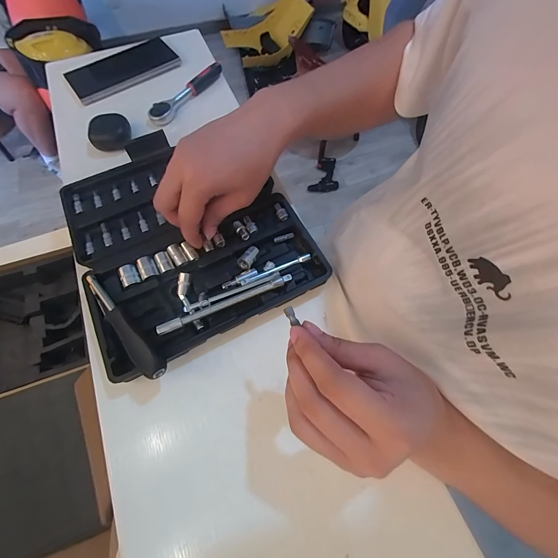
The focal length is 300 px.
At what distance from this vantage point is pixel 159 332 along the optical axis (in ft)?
0.873

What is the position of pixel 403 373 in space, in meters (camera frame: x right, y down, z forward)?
(0.083, 0.062, 0.199)

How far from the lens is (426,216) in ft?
0.705

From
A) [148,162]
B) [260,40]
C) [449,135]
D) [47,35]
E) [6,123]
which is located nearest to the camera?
[449,135]

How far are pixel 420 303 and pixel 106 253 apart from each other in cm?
30.3

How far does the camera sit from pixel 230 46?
2.075 m

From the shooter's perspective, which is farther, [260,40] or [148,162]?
[260,40]

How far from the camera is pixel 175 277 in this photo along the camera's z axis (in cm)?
30.5

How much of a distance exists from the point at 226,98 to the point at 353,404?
18.65 inches

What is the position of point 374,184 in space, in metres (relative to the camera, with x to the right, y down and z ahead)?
(0.564, -0.560, 1.745)

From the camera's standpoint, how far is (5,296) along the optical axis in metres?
0.626

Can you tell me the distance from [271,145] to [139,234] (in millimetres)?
170

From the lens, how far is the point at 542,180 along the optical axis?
0.484 feet

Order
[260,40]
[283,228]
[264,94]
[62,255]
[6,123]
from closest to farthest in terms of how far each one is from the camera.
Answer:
[264,94]
[283,228]
[62,255]
[6,123]
[260,40]

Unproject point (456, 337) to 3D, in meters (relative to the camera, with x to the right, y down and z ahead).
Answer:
(0.120, 0.039, 0.202)

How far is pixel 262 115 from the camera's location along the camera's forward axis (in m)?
0.252

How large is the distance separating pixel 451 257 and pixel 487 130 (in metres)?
0.078

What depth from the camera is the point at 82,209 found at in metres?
0.336

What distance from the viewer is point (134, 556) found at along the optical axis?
0.741 feet

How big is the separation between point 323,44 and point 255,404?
2.582 m

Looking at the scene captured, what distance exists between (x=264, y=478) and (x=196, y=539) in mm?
64

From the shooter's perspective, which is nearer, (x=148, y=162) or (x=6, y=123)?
(x=148, y=162)
